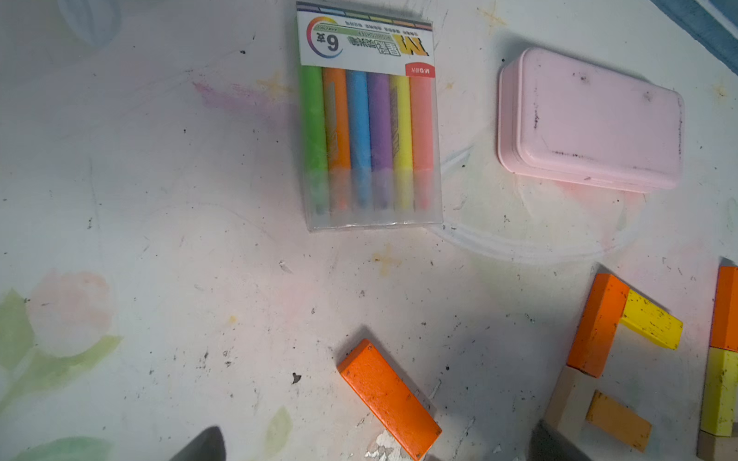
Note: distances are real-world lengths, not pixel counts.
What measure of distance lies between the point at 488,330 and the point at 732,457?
14.22 inches

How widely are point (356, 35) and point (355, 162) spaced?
0.080m

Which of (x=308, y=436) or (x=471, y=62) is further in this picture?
(x=471, y=62)

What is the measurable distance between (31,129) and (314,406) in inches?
8.70

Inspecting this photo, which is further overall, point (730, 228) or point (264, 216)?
point (730, 228)

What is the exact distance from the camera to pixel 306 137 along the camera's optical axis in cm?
20.9

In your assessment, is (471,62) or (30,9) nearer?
(30,9)

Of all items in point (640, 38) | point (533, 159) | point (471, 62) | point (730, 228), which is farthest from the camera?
point (730, 228)

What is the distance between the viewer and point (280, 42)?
0.219 m

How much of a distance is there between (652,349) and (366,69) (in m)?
0.385

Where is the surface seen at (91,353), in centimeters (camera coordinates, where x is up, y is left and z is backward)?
(-6.5, 15.7, -17.5)

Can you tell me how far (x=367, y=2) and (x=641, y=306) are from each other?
0.351 metres

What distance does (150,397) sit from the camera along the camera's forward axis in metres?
0.182

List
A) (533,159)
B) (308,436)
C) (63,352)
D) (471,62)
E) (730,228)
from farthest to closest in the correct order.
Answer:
(730,228), (471,62), (533,159), (308,436), (63,352)

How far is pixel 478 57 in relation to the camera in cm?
26.6

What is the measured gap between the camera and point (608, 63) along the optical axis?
1.023ft

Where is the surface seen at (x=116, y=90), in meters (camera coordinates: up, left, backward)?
(0.075, 0.145, -0.189)

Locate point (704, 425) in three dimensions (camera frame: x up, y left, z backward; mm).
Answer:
(-205, -377, -324)

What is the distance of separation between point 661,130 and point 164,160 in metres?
0.403

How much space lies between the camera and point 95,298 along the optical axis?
0.585ft

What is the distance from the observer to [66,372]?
172mm

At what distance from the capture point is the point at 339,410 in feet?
0.703

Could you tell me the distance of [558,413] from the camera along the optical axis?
258mm
